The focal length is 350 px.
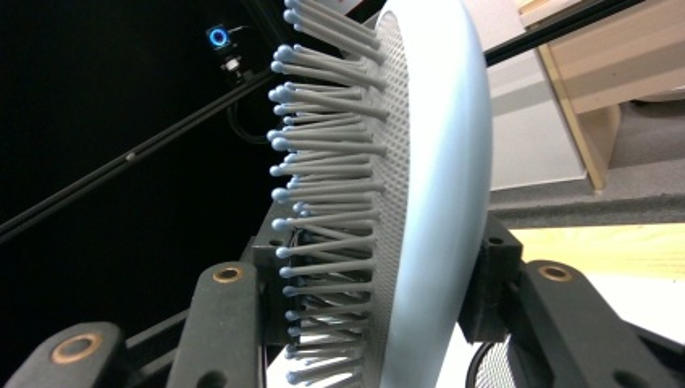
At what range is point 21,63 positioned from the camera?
94.7cm

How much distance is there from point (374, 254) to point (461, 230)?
22mm

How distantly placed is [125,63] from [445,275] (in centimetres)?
132.8

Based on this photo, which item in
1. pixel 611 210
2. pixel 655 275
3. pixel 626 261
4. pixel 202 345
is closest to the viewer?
pixel 202 345

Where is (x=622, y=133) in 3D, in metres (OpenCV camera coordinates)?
(1.202, -0.262, 1.482)

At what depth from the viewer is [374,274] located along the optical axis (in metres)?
0.08

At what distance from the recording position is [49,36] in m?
0.99

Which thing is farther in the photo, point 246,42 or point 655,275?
point 246,42

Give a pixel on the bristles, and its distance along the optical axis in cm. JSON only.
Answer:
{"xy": [323, 201], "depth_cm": 8.6}

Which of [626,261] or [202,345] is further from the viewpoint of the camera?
[626,261]

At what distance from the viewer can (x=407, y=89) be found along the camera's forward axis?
0.07m

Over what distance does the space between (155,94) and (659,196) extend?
1.68 m

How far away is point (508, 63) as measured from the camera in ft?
3.93

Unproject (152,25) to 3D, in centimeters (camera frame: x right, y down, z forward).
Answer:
(-62.8, -56.6, 115.9)

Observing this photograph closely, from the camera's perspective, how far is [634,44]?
1.00m

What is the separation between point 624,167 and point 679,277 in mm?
1293

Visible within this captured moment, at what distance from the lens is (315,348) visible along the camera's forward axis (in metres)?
0.08

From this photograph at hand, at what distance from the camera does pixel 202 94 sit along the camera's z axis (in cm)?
126.3
